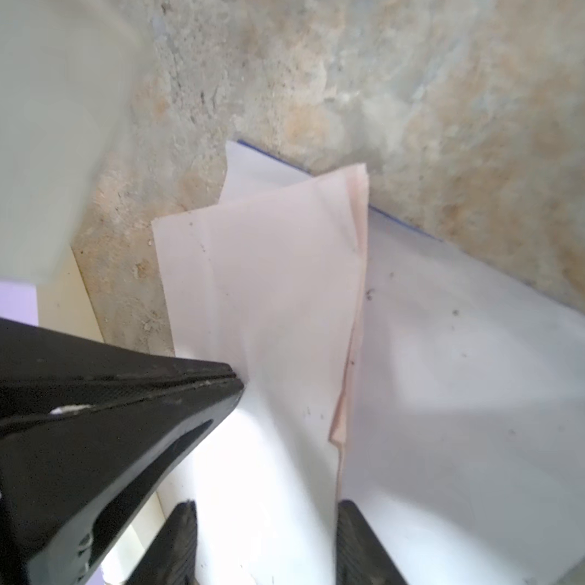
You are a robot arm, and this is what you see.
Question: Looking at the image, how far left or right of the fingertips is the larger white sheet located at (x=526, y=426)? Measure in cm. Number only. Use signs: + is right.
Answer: +6.1

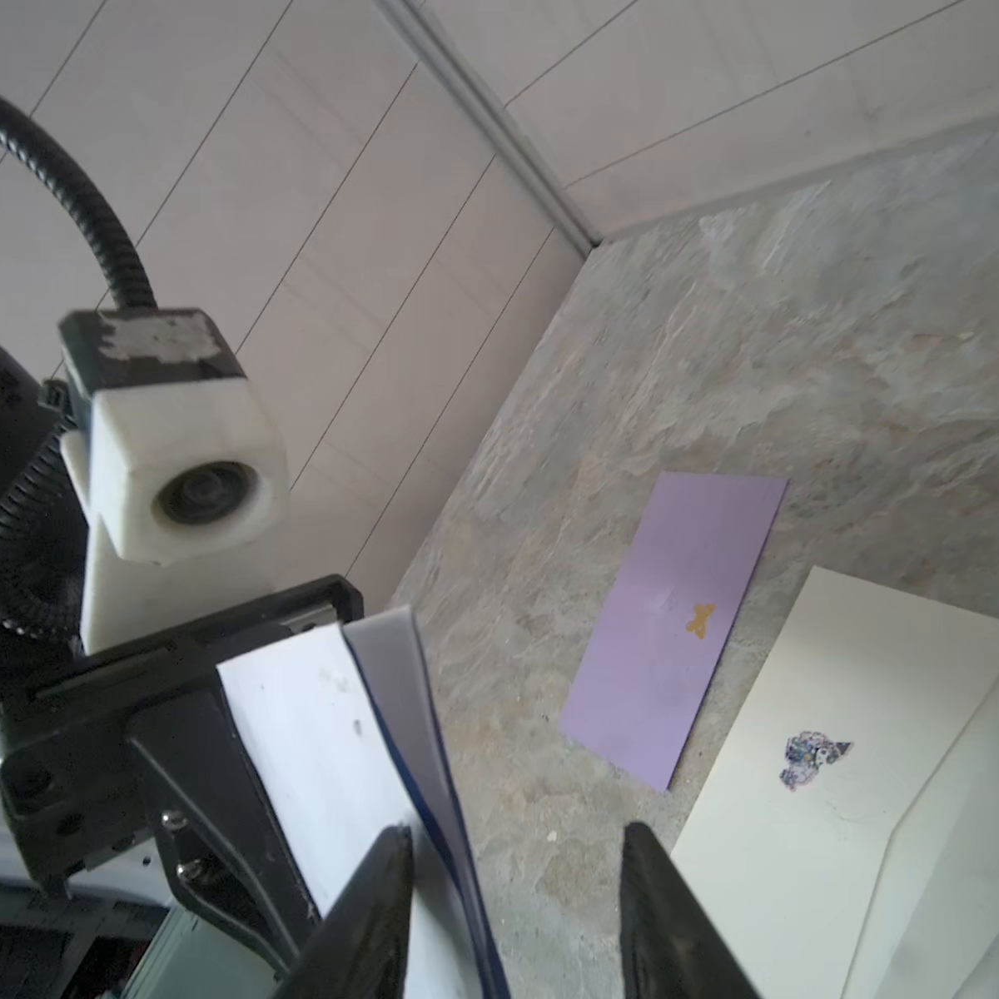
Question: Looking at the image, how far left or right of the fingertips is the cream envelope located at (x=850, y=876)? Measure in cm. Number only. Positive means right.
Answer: +17.1

